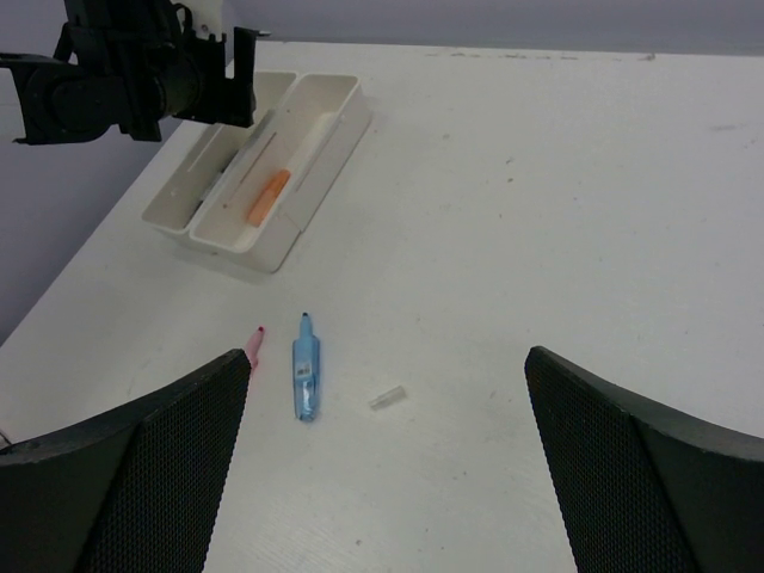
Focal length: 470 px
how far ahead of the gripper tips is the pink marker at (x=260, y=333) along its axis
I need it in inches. 8.0 inches forward.
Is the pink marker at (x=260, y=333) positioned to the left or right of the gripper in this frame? Should be left.
